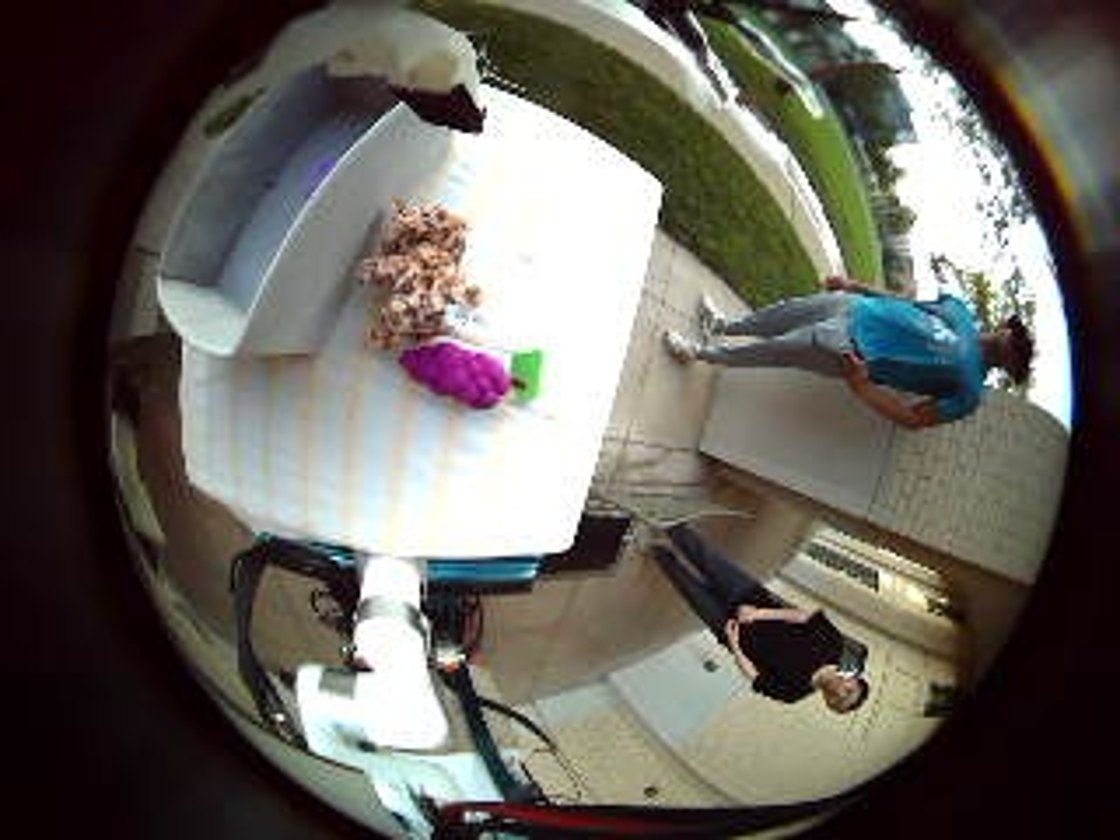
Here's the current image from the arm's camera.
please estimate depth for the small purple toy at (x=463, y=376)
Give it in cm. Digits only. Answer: 25.8
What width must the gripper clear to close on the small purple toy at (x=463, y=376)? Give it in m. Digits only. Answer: 0.052
